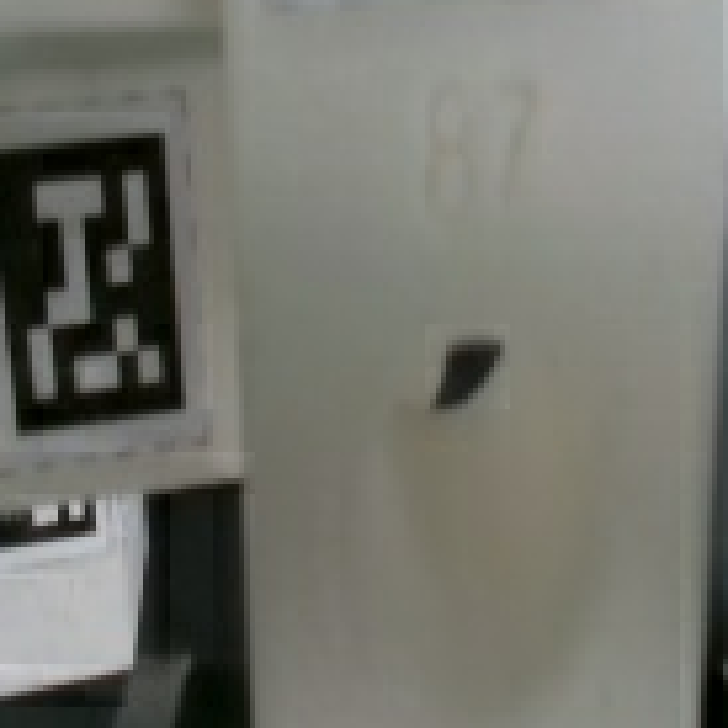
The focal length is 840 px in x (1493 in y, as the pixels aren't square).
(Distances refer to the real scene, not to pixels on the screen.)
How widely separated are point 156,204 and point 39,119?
1.3 centimetres

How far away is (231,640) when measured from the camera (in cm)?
23.0

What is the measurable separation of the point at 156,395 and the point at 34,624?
10.5cm

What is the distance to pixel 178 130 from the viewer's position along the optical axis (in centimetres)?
9.2

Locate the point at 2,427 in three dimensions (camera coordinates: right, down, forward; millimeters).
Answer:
(-42, 4, 100)

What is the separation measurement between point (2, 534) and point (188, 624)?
0.185 feet

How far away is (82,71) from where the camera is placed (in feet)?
0.30

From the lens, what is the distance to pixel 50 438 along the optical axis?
100 millimetres

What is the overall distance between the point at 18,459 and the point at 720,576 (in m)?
0.20

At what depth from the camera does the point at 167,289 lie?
3.78 inches

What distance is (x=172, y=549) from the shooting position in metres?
0.22

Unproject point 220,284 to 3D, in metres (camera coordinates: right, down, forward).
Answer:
(-0.016, -0.005, 0.096)

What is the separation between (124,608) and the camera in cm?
18.9

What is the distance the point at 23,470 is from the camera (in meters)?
0.10

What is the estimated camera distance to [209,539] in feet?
0.73

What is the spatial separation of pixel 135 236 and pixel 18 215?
0.042 feet

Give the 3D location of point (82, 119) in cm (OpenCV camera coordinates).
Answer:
(-3.1, -1.5, 9.2)
